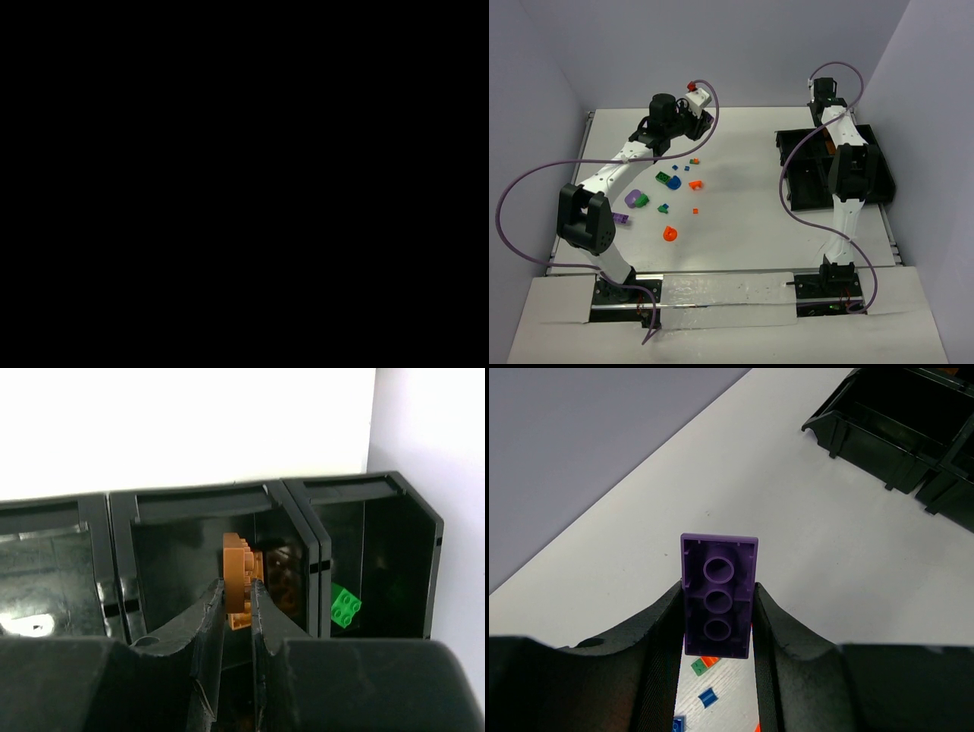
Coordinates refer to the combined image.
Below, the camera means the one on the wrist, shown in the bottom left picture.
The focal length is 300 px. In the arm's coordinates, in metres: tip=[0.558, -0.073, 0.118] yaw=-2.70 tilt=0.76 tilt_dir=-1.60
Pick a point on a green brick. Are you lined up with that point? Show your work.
Green brick: at (346, 605)
Spot straight below the gripper: (237, 584)
Offset right in the picture: about 0.147 m
Offset up in the picture: about -0.068 m
Picture right, in the arm's axes = (cos(yaw), sin(yaw)) = (cos(-2.70), sin(-2.70)) = (-0.904, -0.427)
Picture up, in the arm's axes = (-sin(yaw), cos(yaw)) = (0.427, -0.904)
Move = offset right * picture right + offset up * picture up = 0.147 * (-0.904, -0.427) + (-0.068) * (0.427, -0.904) = (-0.162, -0.001) m
New position = tip + move = (0.558, -0.073) + (-0.162, -0.001) = (0.396, -0.074) m
Length of the move = sqrt((-0.162)^2 + (-0.001)^2) = 0.162 m
Lined up (within 0.02 m)? 0.162 >= 0.02, so no
